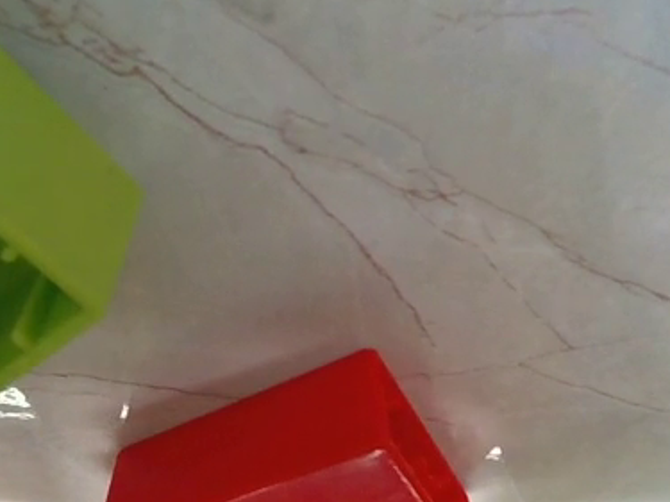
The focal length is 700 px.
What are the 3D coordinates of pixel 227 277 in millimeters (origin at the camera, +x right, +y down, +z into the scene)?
(-12, 3, 76)

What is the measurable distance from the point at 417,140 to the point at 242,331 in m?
0.029

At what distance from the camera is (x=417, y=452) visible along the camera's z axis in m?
0.080

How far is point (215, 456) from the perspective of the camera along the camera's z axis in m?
0.081

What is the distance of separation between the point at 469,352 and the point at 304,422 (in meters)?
0.021

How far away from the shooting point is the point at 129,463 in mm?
87

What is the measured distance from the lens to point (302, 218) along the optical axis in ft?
0.239

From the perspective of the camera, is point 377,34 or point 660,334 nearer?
point 377,34

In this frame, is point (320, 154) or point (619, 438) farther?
point (619, 438)

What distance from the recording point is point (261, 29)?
6.2cm

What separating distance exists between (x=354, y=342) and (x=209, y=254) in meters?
0.020

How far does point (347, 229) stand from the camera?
0.242 feet

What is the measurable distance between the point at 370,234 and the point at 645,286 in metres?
0.031

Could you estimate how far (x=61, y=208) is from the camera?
0.050 meters

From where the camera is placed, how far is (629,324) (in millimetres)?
83

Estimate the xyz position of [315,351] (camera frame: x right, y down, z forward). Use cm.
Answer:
(-0.2, 1.2, 8.2)

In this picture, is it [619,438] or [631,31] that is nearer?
[631,31]

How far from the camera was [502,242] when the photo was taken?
7.6 centimetres

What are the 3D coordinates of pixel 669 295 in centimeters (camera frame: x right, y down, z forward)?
(3.7, 0.5, 8.1)
